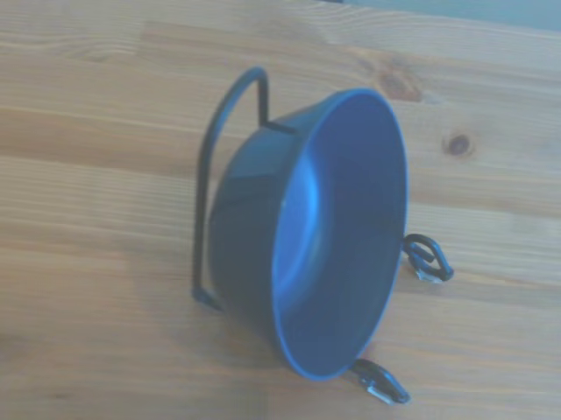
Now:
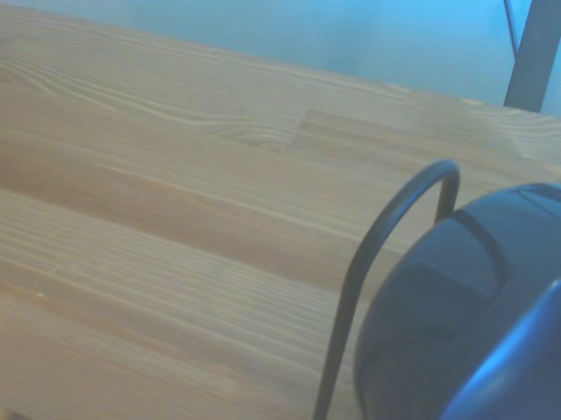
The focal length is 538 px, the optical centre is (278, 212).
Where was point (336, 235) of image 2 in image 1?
[188, 132]
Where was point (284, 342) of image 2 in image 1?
[160, 224]
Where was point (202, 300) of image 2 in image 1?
[85, 204]
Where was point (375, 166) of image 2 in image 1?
[212, 67]
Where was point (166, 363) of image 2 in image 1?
[65, 259]
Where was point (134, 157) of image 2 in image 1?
out of view
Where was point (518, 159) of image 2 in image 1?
[326, 46]
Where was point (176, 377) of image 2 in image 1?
[77, 267]
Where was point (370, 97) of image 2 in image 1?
[199, 3]
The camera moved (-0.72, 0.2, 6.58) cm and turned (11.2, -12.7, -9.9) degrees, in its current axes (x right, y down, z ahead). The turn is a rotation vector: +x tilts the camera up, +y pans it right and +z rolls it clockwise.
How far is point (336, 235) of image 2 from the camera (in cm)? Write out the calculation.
Same point in image 1: (188, 132)
Lens distortion: small
With the camera's turn undone = (188, 132) rotated by (-11.2, 12.7, 9.9) degrees = (314, 234)
Parallax in x = 314 − 336 = -22 px
Pixels from centre = 314 − 278 = 36 px
Depth = (focal length × move right − pixels from centre × move ahead) ÷ parallax = (538 × (-0.72) − 36 × 6.58) ÷ (-22) = (-387.36 − 236.88) ÷ (-22) = -624.24 ÷ (-22) = 28.4 cm
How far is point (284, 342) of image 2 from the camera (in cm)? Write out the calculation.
Same point in image 1: (160, 224)
Lens distortion: small
With the camera's turn undone = (160, 224) rotated by (-11.2, 12.7, 9.9) degrees = (270, 319)
Parallax in y = 319 − 342 = -23 px
Pixels from centre = 319 − 212 = 107 px
Depth = (focal length × move down − pixels from centre × move ahead) ÷ parallax = (538 × 0.2 − 107 × 6.58) ÷ (-23) = (107.6 − 704.06) ÷ (-23) = -596.46 ÷ (-23) = 25.9 cm
